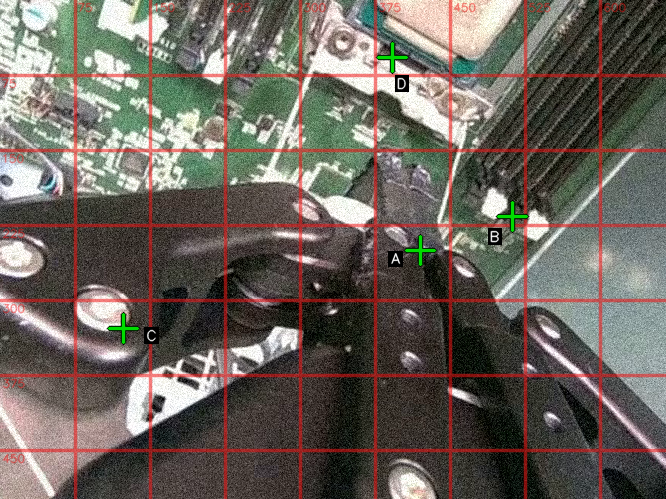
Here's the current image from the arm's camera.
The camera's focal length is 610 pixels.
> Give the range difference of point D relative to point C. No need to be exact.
14 cm.
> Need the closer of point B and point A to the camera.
Point A.
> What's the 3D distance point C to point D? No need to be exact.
17 cm.
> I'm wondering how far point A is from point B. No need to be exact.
12 cm.
